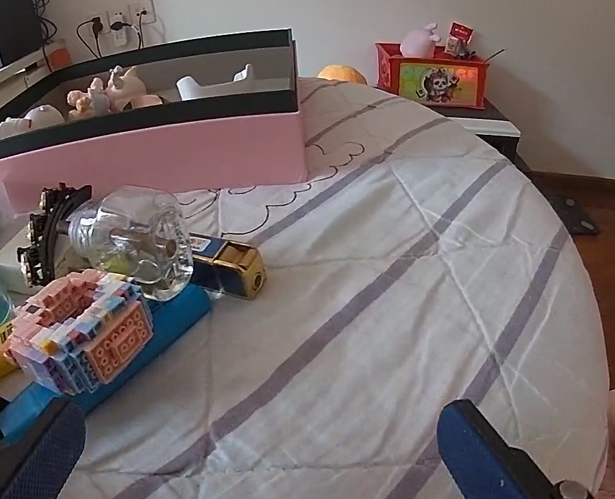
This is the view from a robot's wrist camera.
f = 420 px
Question: What's the range from the camera to pixel (135, 0)?
(1) 1638 millimetres (2) 1161 millimetres
Answer: 2

Question: How far would I have to move to get from pixel (411, 163) to pixel (563, 442) in a straight line?
(1) 192 millimetres (2) 125 millimetres (3) 81 millimetres (4) 52 millimetres
Answer: 1

Question: Pixel (57, 481) is how far from pixel (363, 33)?
(1) 2226 millimetres (2) 625 millimetres (3) 955 millimetres (4) 1458 millimetres
Answer: 4

Question: What distance separates pixel (57, 481) from the camera?
(1) 77 millimetres (2) 123 millimetres
Answer: 1

Question: Let me know how far beyond pixel (262, 479) pixel (363, 33) sits along the viewing direction.
(1) 1167 millimetres (2) 2440 millimetres (3) 5103 millimetres
Answer: 1

